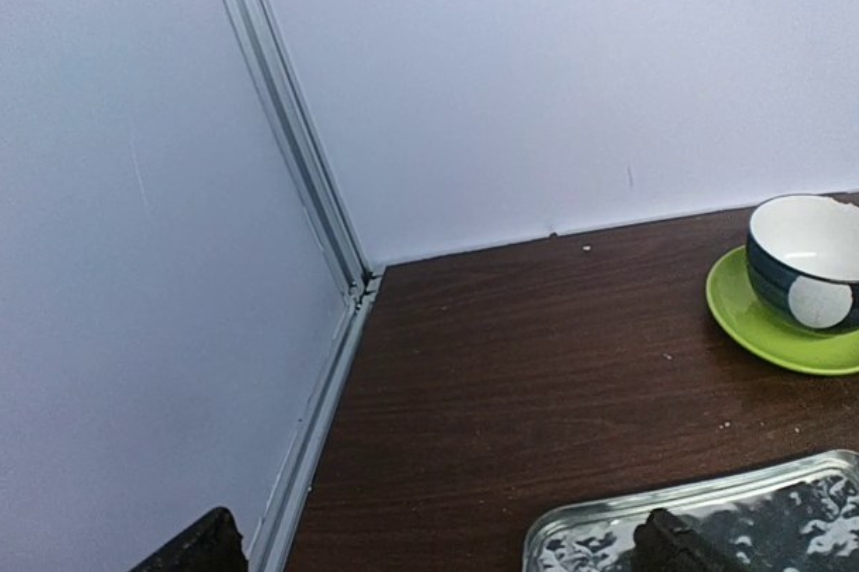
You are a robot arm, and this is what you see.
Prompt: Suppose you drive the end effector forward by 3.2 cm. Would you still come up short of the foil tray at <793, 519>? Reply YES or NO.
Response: YES

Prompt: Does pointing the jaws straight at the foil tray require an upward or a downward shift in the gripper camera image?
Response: down

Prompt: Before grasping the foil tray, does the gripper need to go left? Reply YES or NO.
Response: NO

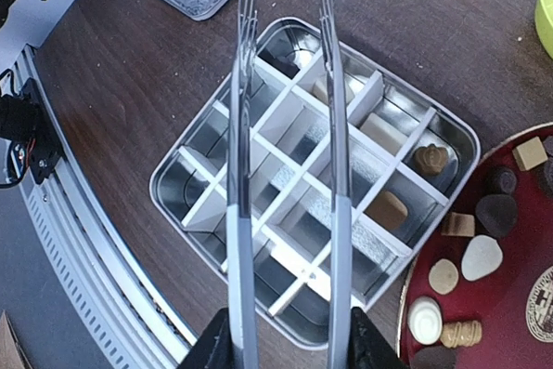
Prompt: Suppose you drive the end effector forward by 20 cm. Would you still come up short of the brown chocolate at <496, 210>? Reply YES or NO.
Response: NO

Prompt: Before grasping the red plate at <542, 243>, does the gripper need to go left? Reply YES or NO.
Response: NO

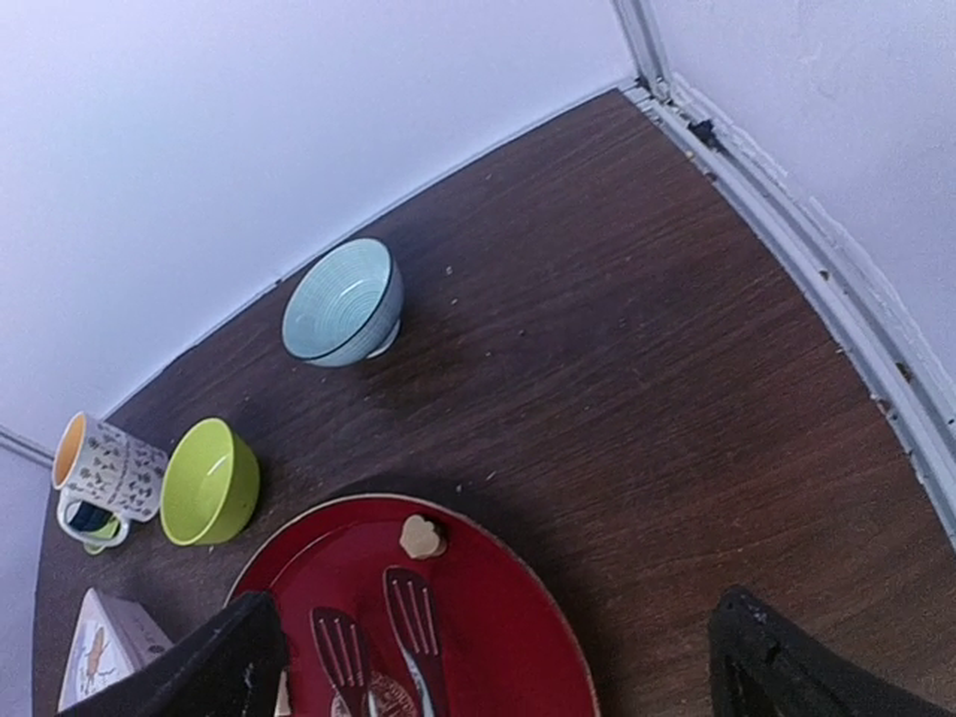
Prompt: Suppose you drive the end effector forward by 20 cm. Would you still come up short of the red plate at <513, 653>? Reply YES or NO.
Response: NO

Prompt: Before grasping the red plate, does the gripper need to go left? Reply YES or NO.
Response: NO

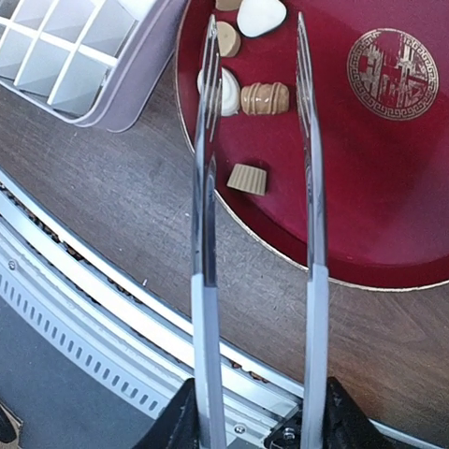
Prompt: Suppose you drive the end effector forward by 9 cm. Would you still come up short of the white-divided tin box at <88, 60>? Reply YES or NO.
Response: YES

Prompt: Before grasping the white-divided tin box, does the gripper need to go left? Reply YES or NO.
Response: YES

